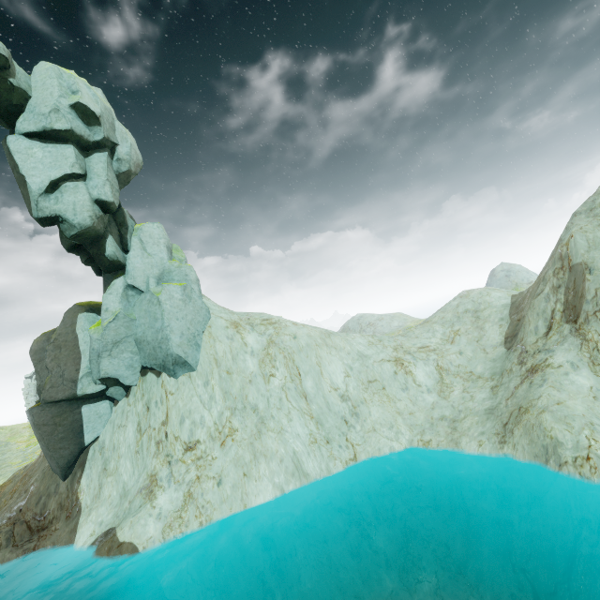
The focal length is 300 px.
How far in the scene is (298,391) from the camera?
19891 mm

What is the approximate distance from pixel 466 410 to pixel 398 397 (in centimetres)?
400

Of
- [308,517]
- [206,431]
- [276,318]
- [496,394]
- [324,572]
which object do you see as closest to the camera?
[324,572]

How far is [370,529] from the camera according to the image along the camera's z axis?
15.4m

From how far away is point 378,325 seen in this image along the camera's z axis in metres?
53.7

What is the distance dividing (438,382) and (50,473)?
27.1 metres

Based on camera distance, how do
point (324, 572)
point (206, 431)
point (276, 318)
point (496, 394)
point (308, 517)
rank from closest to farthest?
1. point (324, 572)
2. point (308, 517)
3. point (496, 394)
4. point (206, 431)
5. point (276, 318)

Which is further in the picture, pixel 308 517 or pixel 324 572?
pixel 308 517

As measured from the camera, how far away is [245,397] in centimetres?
1956

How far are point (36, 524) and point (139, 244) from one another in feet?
62.6

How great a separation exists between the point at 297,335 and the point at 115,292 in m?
12.9

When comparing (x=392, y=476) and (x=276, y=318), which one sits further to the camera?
(x=276, y=318)

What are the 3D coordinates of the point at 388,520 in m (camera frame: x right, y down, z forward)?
(4.59, 11.44, 15.54)

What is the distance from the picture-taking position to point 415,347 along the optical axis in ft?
73.7

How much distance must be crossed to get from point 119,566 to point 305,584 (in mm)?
8913

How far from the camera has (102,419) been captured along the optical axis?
2075 centimetres

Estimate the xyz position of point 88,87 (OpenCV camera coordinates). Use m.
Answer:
(-13.17, -13.23, 18.69)

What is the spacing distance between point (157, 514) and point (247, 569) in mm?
5478

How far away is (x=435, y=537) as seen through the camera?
14.3 meters

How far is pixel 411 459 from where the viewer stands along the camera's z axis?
55.8 ft

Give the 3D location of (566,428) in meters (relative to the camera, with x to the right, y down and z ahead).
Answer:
(10.96, 5.30, 12.33)

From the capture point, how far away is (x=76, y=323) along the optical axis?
21.2 meters
